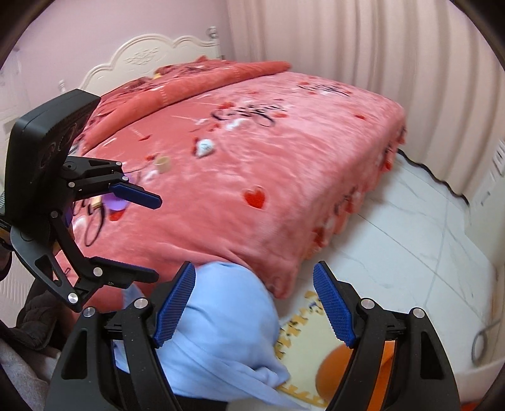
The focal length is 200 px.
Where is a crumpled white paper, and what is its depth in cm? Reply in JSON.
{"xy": [205, 147], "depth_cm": 44.7}
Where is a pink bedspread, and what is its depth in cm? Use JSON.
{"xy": [284, 177], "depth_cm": 39.3}
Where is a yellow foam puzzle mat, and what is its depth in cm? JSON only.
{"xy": [303, 341], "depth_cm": 52.1}
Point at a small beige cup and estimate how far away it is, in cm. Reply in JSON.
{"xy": [162, 164], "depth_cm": 42.1}
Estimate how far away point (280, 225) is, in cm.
36.2
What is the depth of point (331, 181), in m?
0.434
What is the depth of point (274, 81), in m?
1.053
